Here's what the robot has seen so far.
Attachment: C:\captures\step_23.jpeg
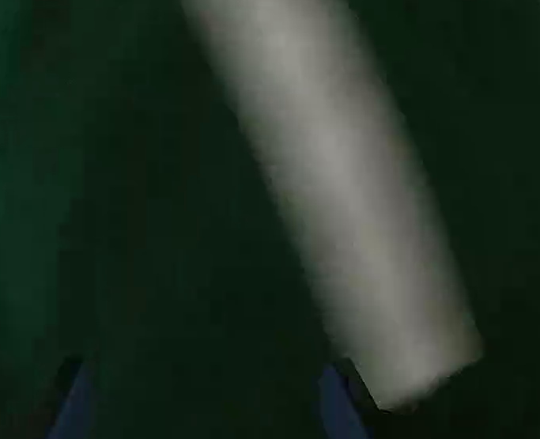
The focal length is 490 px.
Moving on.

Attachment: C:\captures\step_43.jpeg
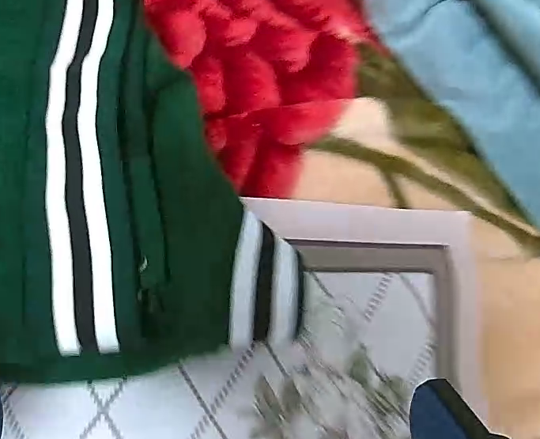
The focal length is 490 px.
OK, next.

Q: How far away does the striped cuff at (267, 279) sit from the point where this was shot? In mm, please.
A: 289 millimetres
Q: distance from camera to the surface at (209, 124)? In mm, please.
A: 366 millimetres
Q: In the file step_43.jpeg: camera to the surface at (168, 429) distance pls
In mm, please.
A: 279 millimetres
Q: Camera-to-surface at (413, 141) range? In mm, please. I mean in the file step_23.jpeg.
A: 109 millimetres
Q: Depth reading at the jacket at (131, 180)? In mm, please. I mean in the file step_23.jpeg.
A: 125 millimetres
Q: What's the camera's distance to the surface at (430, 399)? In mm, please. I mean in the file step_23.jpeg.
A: 120 millimetres
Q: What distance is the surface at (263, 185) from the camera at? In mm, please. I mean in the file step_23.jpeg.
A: 119 millimetres
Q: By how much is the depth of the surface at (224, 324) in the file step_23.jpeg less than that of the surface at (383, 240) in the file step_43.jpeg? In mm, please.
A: 232 millimetres
